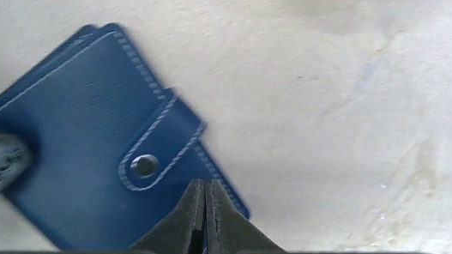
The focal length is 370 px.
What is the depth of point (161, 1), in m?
0.153
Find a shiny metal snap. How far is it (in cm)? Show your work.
Position in the image: (145, 164)
Edges: (130, 166), (158, 166)
Size in the image = 158 − 130 = 28 px
Actual size ≈ 1.1 cm
Distance from the camera = focal length × actual size ÷ size in the image = 370 × 1.1 ÷ 28 = 14.5 cm
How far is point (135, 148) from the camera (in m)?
0.155
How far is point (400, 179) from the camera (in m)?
0.207
